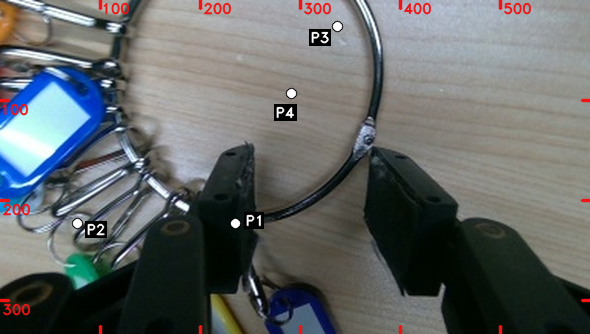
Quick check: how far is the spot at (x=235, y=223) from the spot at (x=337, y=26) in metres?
0.069
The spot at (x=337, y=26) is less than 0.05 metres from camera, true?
No
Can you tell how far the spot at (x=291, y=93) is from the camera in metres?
0.107
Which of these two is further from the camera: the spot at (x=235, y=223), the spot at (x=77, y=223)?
spot at (x=77, y=223)
